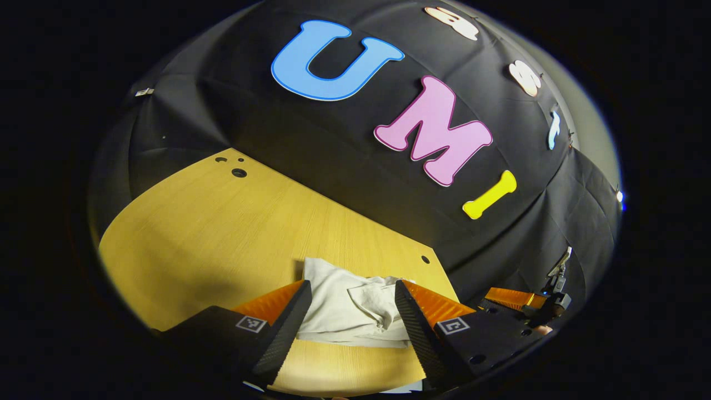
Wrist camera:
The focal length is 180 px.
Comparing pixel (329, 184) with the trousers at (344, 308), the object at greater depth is pixel (329, 184).
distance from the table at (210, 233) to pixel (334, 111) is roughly 0.474 m
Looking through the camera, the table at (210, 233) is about 0.278 m away.
